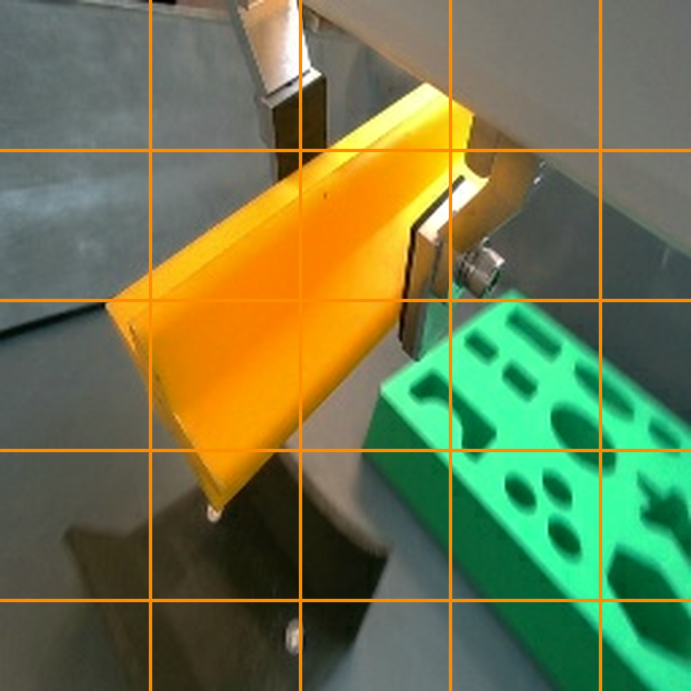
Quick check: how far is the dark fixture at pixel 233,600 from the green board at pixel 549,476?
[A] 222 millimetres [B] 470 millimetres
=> A
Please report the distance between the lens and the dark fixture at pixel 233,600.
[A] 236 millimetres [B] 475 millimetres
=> A
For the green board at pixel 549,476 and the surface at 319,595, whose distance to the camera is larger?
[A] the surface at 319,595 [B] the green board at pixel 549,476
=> B
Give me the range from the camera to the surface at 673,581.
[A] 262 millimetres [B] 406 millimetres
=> A
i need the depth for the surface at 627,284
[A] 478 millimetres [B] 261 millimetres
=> A
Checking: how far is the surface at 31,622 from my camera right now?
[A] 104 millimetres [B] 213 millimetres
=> B
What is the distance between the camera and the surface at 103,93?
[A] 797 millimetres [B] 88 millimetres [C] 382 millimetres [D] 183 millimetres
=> C
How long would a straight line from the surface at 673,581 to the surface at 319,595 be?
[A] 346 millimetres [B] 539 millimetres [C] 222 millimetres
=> C
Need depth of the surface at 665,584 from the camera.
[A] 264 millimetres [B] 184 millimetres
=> A
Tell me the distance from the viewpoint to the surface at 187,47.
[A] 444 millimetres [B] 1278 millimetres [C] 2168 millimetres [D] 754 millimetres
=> A
